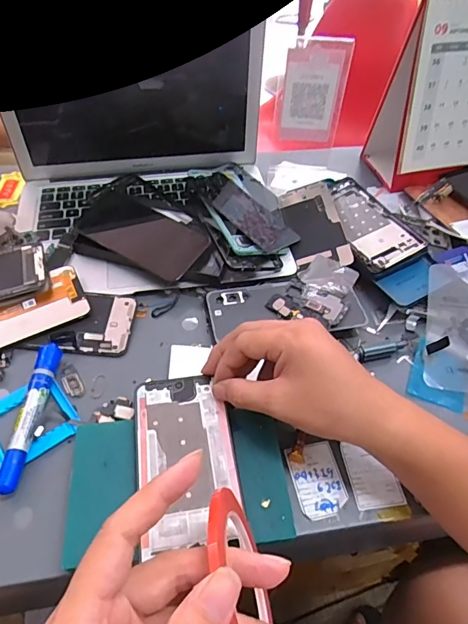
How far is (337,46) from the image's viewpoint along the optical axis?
50.0cm

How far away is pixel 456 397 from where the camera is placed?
0.414 m

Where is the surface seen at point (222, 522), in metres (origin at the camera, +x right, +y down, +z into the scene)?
(-0.006, 0.112, 0.236)

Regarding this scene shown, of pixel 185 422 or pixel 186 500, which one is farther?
pixel 185 422

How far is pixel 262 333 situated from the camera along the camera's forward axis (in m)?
0.347

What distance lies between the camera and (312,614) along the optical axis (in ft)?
2.943

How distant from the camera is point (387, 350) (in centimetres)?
44.0

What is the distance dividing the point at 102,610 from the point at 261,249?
0.373m

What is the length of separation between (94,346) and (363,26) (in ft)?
4.222

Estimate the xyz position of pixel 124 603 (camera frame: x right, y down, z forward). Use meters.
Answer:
(-0.051, 0.135, 0.205)

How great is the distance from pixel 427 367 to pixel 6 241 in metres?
0.480

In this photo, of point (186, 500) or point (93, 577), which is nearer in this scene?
point (93, 577)

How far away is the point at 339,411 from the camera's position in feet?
1.032

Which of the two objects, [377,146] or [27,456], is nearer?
[27,456]

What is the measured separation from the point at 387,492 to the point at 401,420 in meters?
0.079

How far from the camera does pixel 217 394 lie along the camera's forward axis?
376 mm

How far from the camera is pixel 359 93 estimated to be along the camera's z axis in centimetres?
132.0

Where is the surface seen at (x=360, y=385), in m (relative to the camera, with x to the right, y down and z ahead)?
(0.092, 0.053, 0.320)

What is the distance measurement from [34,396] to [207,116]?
1.761ft

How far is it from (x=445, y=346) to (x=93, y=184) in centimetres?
47.7

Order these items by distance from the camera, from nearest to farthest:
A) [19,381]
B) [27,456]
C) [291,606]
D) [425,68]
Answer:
[27,456] → [19,381] → [425,68] → [291,606]

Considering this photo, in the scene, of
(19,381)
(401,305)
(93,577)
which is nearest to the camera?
(93,577)

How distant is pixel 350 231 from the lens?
0.532 metres
